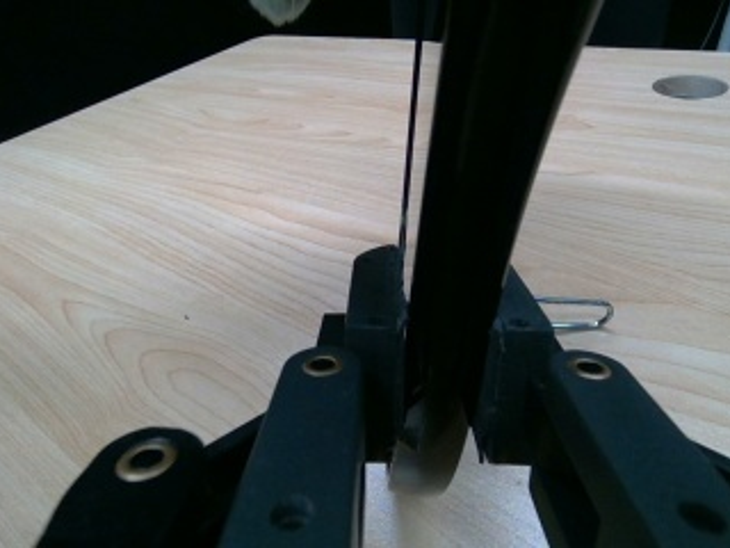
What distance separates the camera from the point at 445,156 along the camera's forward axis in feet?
0.201

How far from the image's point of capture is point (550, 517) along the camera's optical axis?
0.227ft

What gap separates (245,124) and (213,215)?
151mm

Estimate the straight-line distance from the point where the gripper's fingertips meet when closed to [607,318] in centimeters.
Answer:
11.9

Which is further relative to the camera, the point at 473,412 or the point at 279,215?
the point at 279,215

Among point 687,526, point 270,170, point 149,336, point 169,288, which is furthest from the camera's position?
point 270,170

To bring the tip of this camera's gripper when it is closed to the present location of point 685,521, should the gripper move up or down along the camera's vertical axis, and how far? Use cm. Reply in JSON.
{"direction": "down", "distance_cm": 1.8}

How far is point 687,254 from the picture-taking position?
0.715 feet

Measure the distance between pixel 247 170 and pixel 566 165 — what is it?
217 millimetres

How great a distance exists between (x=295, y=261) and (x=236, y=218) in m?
0.069

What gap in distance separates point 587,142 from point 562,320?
0.166m

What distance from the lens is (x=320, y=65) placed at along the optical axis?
0.540 m

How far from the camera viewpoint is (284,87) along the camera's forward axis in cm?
49.8

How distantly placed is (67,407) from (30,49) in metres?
0.984

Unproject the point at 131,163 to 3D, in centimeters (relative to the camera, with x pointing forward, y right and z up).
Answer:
(40.7, -18.8, 8.9)

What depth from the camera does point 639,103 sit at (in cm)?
34.5

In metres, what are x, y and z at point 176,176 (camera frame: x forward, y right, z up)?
(0.370, -0.138, 0.071)

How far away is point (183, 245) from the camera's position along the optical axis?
29.4cm

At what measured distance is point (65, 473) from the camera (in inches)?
7.23

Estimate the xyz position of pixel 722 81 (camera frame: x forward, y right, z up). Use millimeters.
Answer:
(353, 265, 143)

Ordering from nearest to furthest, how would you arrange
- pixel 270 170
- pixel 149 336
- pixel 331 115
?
1. pixel 149 336
2. pixel 270 170
3. pixel 331 115

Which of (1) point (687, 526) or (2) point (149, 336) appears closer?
(1) point (687, 526)

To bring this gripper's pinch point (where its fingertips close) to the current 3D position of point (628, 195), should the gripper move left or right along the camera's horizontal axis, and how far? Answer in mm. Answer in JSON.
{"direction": "right", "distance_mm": 129}

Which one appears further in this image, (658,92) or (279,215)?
(658,92)

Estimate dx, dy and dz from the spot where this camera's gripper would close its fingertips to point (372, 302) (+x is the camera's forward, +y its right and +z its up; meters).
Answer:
(-0.026, -0.012, 0.002)

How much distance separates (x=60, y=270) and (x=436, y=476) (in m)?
0.275

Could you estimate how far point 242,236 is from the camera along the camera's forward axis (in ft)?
0.954
